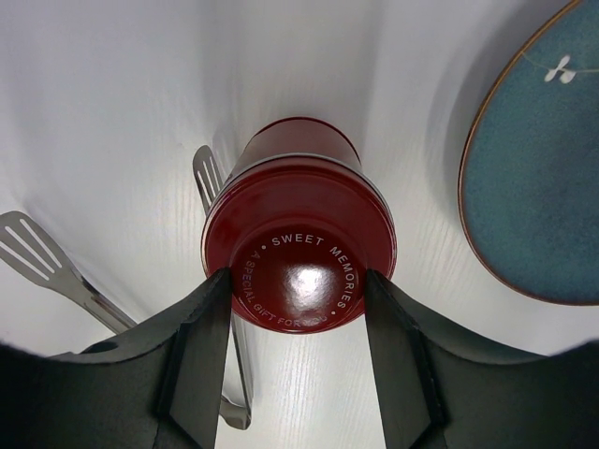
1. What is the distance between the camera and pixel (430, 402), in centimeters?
7cm
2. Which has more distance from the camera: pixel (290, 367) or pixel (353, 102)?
Pixel (290, 367)
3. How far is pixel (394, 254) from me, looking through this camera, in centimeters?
15cm
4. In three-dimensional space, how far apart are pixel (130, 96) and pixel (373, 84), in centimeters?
16cm
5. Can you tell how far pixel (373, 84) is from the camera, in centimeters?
23cm
